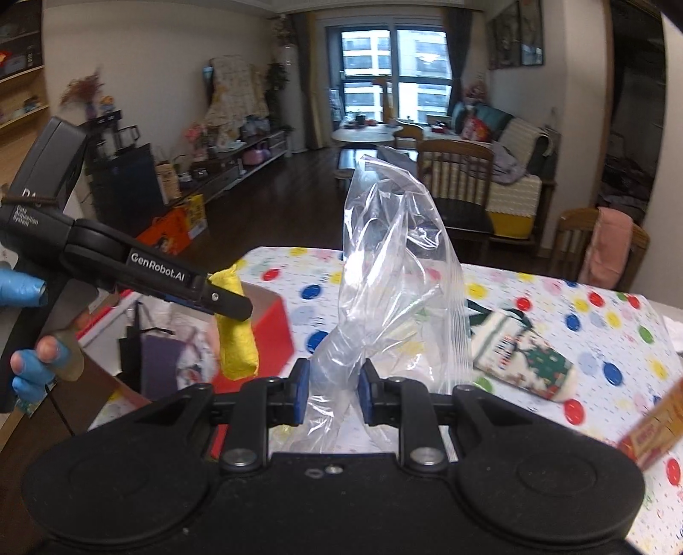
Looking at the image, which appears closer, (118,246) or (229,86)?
(118,246)

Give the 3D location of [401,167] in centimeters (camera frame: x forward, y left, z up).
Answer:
(230.2, -51.2, 96.3)

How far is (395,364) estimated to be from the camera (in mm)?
159

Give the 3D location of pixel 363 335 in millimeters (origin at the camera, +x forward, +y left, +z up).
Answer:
(155, -14, -22)

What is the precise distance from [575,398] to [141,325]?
2.082ft

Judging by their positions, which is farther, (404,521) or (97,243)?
(97,243)

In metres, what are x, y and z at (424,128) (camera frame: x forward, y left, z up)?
(3.736, -1.194, 2.170)

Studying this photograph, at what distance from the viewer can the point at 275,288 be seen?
0.599m

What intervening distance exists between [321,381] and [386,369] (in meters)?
0.034

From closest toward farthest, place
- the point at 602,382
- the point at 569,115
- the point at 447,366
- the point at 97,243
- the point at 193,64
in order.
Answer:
1. the point at 97,243
2. the point at 447,366
3. the point at 602,382
4. the point at 569,115
5. the point at 193,64

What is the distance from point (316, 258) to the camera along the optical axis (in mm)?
671

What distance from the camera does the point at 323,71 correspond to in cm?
395.2

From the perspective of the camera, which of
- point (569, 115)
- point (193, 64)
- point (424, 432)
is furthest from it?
point (193, 64)

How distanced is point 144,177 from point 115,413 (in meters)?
2.075

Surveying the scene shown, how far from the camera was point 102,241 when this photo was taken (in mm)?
125

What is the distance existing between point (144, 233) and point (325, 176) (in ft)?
6.904

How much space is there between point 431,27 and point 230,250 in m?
4.131

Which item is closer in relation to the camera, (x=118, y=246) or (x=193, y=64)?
(x=118, y=246)

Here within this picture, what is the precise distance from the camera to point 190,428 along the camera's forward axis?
7.0 centimetres

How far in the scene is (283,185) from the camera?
10.678 feet

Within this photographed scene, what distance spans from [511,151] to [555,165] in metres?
0.339

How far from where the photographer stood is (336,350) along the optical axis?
15.0 centimetres

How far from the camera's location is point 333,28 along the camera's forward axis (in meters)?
3.536
